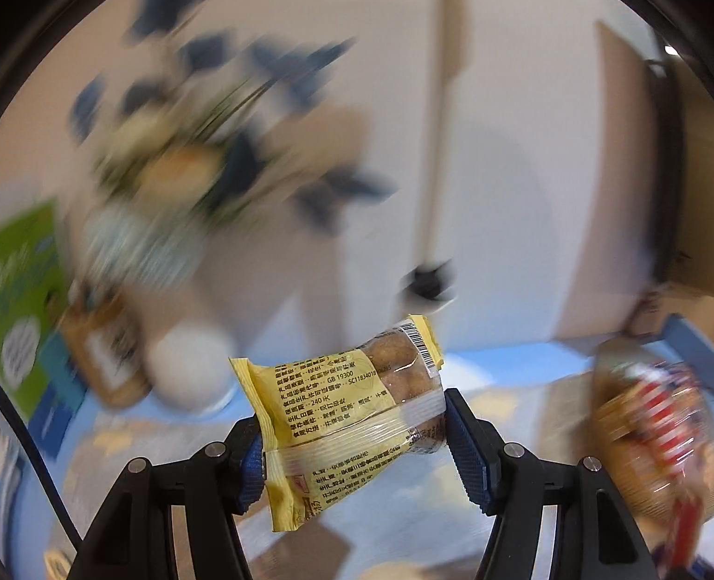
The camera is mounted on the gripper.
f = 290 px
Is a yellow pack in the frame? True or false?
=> true
